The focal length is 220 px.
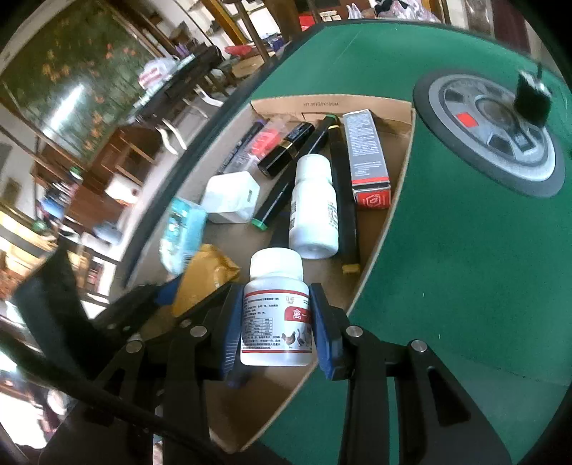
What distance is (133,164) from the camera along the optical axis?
211.8 cm

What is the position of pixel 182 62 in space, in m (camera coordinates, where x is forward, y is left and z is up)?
(1.213, 0.726, 1.365)

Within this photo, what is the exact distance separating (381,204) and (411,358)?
0.11m

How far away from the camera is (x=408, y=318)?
0.390ft

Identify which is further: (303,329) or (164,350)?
(303,329)

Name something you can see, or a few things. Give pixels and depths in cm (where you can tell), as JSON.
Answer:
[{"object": "round grey panel", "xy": [490, 132]}, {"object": "white pill bottle", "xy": [276, 315], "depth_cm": 9.9}]

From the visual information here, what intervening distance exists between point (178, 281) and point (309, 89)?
29.7 centimetres

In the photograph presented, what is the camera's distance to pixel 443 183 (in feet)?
0.46

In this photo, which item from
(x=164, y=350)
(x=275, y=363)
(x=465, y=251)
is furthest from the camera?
(x=465, y=251)

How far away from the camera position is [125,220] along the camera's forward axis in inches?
83.72

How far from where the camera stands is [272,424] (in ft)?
0.41

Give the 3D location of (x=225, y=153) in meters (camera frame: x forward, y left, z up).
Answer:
(0.240, 0.059, 0.097)

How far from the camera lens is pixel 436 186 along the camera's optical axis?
0.14 meters

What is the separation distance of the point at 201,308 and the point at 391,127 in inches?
8.64

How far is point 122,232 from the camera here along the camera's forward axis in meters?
2.07

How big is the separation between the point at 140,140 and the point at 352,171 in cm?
274.9

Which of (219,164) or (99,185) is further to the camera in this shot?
(99,185)

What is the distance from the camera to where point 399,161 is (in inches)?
6.31
